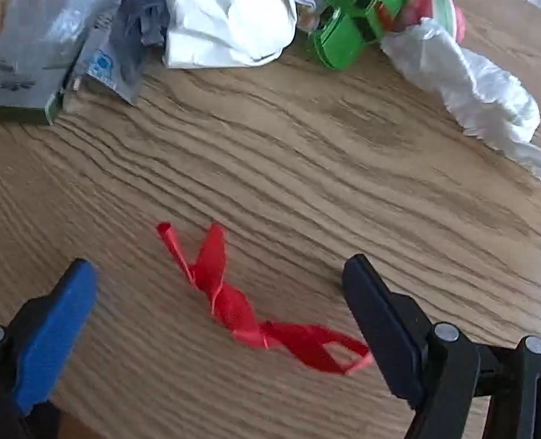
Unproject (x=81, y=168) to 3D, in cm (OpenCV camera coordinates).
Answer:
(-8.2, -2.1, 13.5)

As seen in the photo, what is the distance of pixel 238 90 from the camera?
0.16 m

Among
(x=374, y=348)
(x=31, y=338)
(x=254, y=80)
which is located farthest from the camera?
(x=254, y=80)

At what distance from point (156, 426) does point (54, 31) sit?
0.601 ft

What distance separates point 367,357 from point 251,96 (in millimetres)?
127

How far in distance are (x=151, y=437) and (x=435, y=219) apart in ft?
0.47

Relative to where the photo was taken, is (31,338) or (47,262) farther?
(47,262)

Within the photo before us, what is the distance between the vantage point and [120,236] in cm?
12.5

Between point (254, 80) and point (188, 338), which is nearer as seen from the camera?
point (188, 338)

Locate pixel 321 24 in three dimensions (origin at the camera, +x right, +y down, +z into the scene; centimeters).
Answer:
(2.8, -9.4, 15.0)

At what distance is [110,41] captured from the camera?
13.6 centimetres

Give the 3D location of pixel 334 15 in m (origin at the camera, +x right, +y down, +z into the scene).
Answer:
(0.034, -0.096, 0.144)

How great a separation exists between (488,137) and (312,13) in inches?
4.64

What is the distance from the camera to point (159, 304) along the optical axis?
0.12 m

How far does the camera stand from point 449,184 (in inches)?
6.11

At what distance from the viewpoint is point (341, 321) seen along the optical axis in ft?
0.40

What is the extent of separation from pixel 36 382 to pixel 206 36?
13.4 cm

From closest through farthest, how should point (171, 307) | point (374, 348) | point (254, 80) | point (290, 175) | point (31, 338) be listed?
point (31, 338), point (374, 348), point (171, 307), point (290, 175), point (254, 80)

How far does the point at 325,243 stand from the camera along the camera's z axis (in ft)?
0.44

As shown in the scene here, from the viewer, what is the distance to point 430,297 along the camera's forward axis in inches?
5.12

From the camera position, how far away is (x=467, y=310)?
129 mm

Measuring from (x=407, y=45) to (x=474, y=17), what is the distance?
175mm

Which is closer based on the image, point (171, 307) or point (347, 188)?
point (171, 307)
